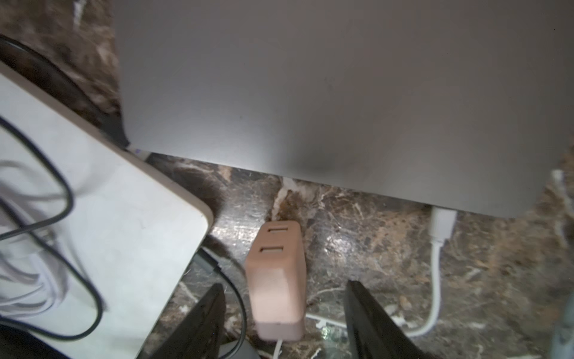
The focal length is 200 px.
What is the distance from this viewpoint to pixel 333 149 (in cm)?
10.1

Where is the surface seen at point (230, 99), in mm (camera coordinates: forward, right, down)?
(100, -27, -37)

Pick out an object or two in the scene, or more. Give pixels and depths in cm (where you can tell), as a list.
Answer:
- marble (373, 249): 12.8 cm
- white cable plug (441, 223)
- dark grey laptop (341, 92): 9.3 cm
- pink charger block (276, 280): 9.5 cm

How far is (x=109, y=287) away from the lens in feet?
0.505

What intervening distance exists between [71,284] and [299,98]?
0.217 meters

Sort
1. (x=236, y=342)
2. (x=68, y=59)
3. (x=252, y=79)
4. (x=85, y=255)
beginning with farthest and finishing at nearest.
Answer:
(x=236, y=342) → (x=85, y=255) → (x=68, y=59) → (x=252, y=79)

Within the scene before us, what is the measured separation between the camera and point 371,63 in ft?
0.288

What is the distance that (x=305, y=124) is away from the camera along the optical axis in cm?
9.9

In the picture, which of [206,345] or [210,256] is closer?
[206,345]

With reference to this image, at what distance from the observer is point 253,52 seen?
93 mm

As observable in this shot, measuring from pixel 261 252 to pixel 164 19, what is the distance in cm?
11.3

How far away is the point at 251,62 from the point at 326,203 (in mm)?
82

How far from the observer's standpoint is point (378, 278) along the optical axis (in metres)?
0.134

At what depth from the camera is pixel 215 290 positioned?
86 millimetres

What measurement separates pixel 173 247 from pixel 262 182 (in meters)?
0.073

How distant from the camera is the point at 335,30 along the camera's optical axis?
8.6 cm

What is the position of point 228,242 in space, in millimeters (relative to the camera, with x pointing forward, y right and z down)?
(142, -40, 42)

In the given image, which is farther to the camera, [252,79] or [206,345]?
[252,79]
